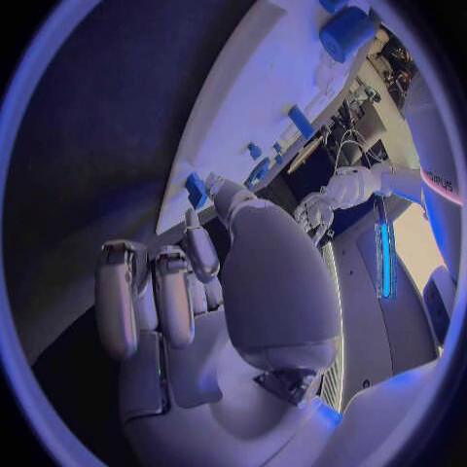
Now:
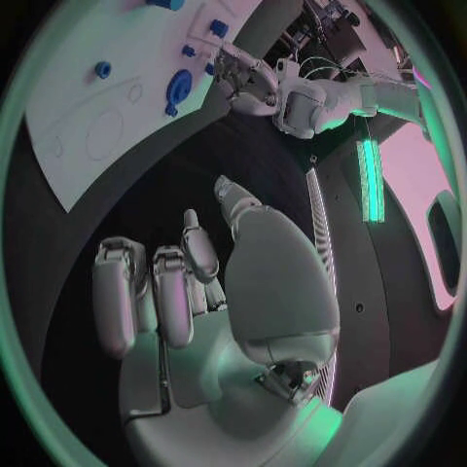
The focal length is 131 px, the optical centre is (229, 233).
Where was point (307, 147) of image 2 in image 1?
hidden
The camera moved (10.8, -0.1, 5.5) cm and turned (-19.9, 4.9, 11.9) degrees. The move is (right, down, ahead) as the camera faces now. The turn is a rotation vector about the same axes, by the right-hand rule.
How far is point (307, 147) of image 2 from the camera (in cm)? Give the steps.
Same point in image 1: hidden, so can't triangulate
Depth ≈ 227.9 cm
